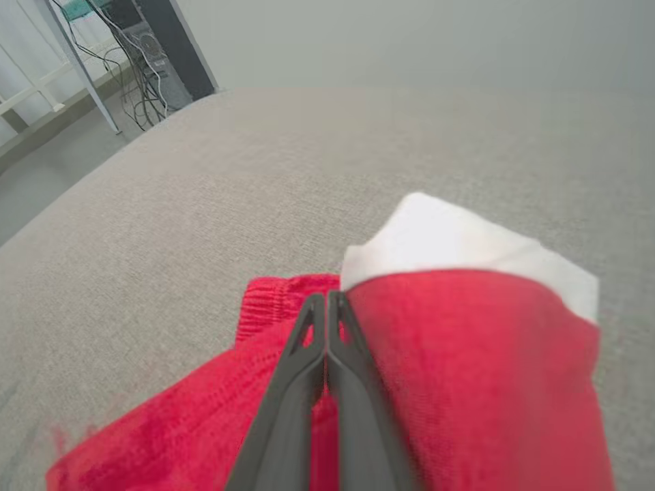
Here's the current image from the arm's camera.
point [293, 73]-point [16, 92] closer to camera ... Point [293, 73]
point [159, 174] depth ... 34.1 centimeters
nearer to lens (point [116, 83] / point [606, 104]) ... Point [606, 104]
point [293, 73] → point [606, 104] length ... 61.4 centimeters
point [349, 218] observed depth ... 20.1 centimeters
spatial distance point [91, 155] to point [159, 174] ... 136.3 centimeters
